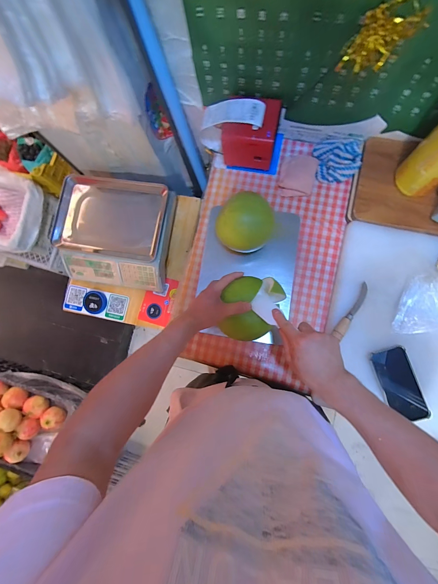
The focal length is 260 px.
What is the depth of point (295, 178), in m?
0.66
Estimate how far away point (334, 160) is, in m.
0.62
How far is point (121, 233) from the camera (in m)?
0.74
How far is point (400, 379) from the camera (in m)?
0.54
